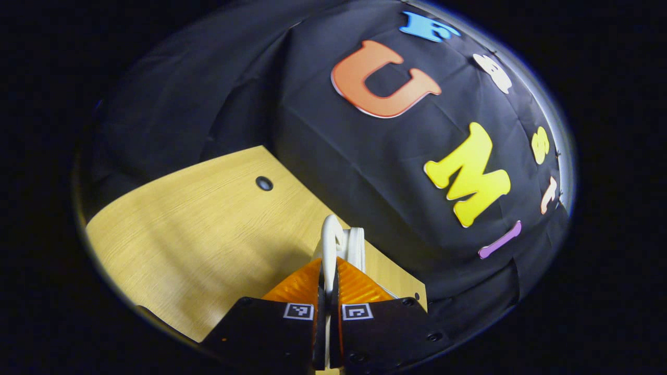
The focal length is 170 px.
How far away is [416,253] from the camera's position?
21.22 inches

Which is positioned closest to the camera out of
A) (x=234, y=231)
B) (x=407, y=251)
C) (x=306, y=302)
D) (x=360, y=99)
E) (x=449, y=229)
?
(x=306, y=302)

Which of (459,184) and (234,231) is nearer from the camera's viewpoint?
(234,231)

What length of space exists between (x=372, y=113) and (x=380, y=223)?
1.252ft

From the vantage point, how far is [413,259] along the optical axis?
0.558 m

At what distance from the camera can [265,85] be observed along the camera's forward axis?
0.383m

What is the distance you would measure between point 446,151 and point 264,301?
1.659 ft

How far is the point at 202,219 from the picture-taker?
20.6 cm

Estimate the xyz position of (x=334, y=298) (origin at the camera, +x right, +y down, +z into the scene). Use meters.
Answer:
(0.001, 0.071, 0.076)

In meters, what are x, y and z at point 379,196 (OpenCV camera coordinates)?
(0.138, 0.024, 0.472)

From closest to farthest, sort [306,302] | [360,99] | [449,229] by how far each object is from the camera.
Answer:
[306,302], [360,99], [449,229]

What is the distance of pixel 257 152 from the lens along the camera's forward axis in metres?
0.444

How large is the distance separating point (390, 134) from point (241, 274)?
1.556 feet

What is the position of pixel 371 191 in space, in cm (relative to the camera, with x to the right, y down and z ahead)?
(11.4, 0.8, 47.2)

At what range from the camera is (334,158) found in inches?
17.86

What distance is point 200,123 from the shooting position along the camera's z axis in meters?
0.360

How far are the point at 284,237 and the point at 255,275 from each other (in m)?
0.118

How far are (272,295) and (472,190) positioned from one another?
573 mm

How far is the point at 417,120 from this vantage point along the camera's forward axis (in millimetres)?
364

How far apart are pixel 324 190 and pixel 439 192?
35.0cm

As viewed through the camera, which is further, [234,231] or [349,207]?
[349,207]

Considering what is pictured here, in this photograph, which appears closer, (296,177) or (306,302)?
(306,302)

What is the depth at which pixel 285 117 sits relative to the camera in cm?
42.8
